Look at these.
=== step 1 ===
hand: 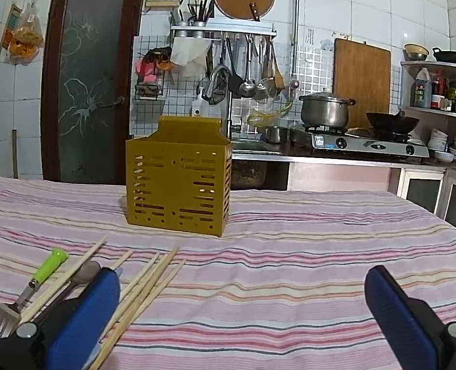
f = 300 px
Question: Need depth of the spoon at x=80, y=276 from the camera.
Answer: 283 millimetres or so.

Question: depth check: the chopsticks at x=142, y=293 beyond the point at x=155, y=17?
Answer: No

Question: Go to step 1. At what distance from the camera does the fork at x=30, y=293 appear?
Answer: About 235 millimetres.

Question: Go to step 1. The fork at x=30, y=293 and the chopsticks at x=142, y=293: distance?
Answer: Straight line: 120 millimetres.

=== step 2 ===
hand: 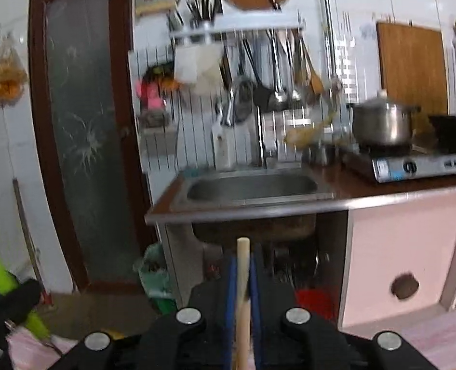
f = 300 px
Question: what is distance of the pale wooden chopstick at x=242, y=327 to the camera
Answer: The camera is 107 millimetres from the pale wooden chopstick at x=242, y=327.

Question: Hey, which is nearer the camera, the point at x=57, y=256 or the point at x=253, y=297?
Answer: The point at x=253, y=297 is closest.

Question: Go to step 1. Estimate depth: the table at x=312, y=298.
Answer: The camera is 273 millimetres from the table at x=312, y=298.

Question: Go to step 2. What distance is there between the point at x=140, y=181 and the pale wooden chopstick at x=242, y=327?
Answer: Looks like 1413 millimetres.

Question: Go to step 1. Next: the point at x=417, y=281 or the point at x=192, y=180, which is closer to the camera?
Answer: It's the point at x=417, y=281.

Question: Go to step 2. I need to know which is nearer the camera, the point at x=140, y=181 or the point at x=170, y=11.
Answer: The point at x=170, y=11 is closer.

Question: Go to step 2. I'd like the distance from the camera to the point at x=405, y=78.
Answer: 1225 millimetres or so.

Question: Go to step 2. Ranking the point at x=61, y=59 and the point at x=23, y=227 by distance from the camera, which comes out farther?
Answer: The point at x=23, y=227 is further.

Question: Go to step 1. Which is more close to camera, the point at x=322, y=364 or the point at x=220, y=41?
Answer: I'd say the point at x=322, y=364.

